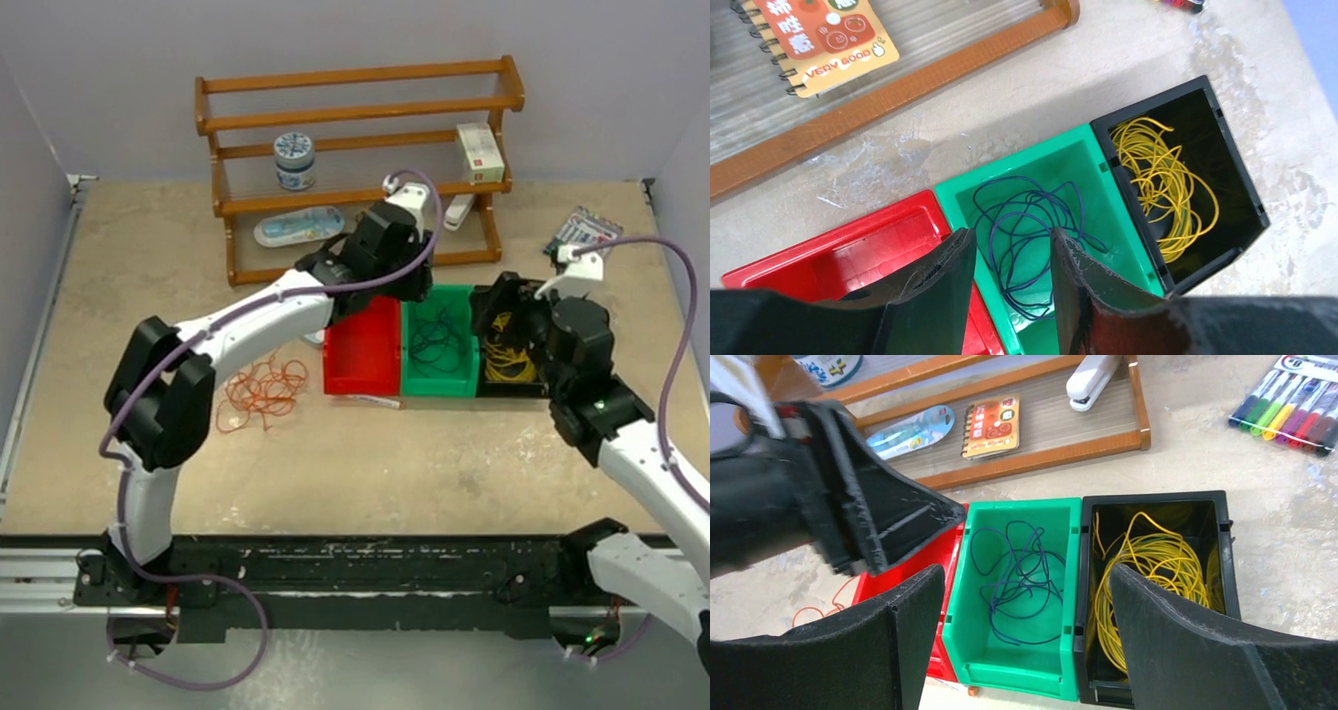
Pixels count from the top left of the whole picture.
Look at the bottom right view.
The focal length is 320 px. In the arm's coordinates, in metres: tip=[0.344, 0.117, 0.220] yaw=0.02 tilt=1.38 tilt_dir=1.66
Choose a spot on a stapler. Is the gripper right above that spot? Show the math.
Stapler: at (1091, 377)
Where the gripper would land: (1081, 625)
Error right in the picture ≈ 0.033 m
Error up in the picture ≈ 0.301 m
Picture right, in the arm's axes = (cos(yaw), sin(yaw)) = (cos(0.02), sin(0.02)) = (1.000, 0.020)
Picture up, in the arm's axes = (-sin(yaw), cos(yaw)) = (-0.020, 1.000)
Move = error right × picture right + error up × picture up = 0.033 × (1.000, 0.020) + 0.301 × (-0.020, 1.000) = (0.027, 0.302) m
Goal = tip + move = (0.344, 0.117) + (0.027, 0.302) = (0.371, 0.419) m
Length of the move = √(0.027² + 0.302²) = 0.303 m
Lined up (within 0.02 m)? 0.303 ≥ 0.02, so no
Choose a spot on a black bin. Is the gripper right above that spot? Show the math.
Black bin: at (1154, 502)
Where the gripper would land: (1081, 625)
Error right in the picture ≈ 0.073 m
Error up in the picture ≈ 0.102 m
Picture right, in the arm's axes = (cos(yaw), sin(yaw)) = (cos(0.02), sin(0.02)) = (1.000, 0.020)
Picture up, in the arm's axes = (-sin(yaw), cos(yaw)) = (-0.020, 1.000)
Move = error right × picture right + error up × picture up = 0.073 × (1.000, 0.020) + 0.102 × (-0.020, 1.000) = (0.071, 0.103) m
Goal = tip + move = (0.344, 0.117) + (0.071, 0.103) = (0.415, 0.220) m
Length of the move = √(0.071² + 0.103²) = 0.125 m
Lined up (within 0.02 m)? 0.125 ≥ 0.02, so no
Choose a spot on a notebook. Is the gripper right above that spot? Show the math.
Notebook: at (990, 426)
Where the gripper would land: (1081, 625)
Error right in the picture ≈ -0.115 m
Error up in the picture ≈ 0.293 m
Picture right, in the arm's axes = (cos(yaw), sin(yaw)) = (cos(0.02), sin(0.02)) = (1.000, 0.020)
Picture up, in the arm's axes = (-sin(yaw), cos(yaw)) = (-0.020, 1.000)
Move = error right × picture right + error up × picture up = -0.115 × (1.000, 0.020) + 0.293 × (-0.020, 1.000) = (-0.121, 0.291) m
Goal = tip + move = (0.344, 0.117) + (-0.121, 0.291) = (0.223, 0.408) m
Length of the move = √((-0.121)² + 0.291²) = 0.315 m
Lined up (within 0.02 m)? 0.315 ≥ 0.02, so no
